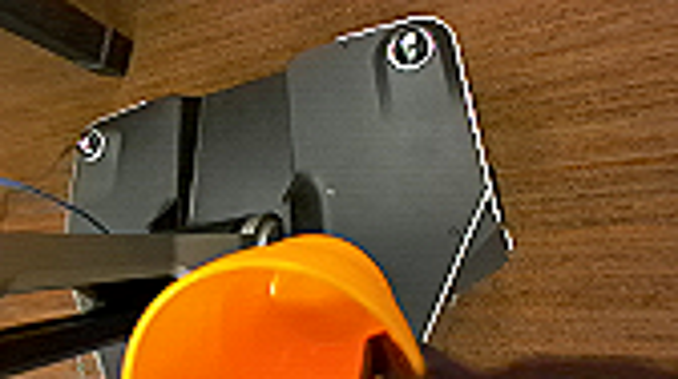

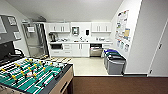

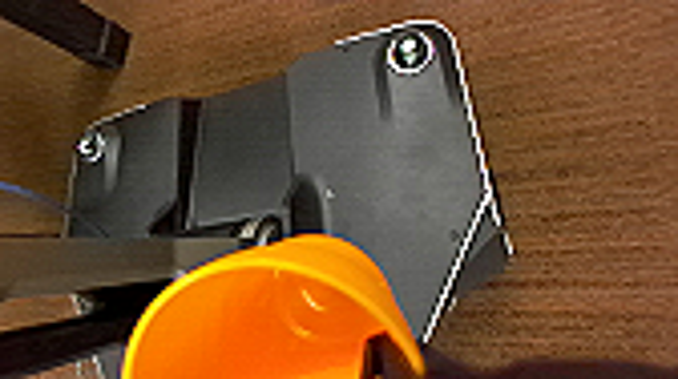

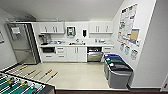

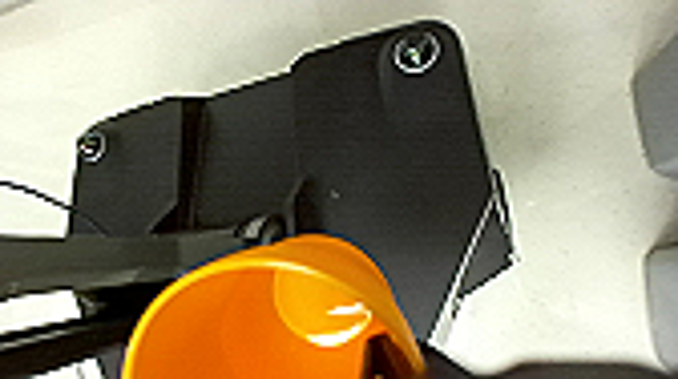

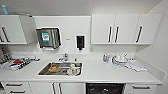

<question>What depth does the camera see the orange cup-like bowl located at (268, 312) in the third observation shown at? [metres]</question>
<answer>Approximately 0.164 m.</answer>
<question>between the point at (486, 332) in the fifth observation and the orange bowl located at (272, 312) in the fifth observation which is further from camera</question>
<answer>The point at (486, 332) in the fifth observation is deeper.</answer>
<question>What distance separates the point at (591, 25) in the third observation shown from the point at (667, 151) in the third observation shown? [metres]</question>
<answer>roughly 0.236 m</answer>
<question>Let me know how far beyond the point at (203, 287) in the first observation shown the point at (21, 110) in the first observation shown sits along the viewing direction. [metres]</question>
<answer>I'd say 0.853 m.</answer>
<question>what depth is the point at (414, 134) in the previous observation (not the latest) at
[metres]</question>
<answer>Estimated at 0.436 m.</answer>
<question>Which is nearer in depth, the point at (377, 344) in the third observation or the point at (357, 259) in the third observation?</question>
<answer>The point at (377, 344) in the third observation is in front.</answer>
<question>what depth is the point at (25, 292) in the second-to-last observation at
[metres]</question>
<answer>I'd say 0.228 m.</answer>
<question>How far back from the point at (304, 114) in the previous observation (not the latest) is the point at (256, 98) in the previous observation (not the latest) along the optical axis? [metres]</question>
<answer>Just about 0.086 m.</answer>
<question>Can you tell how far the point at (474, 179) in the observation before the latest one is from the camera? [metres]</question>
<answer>That's 0.403 m.</answer>
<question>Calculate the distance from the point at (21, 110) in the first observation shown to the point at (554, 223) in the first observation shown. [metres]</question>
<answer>It's about 1.297 m.</answer>
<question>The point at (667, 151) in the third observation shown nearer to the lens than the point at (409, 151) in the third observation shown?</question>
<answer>no</answer>
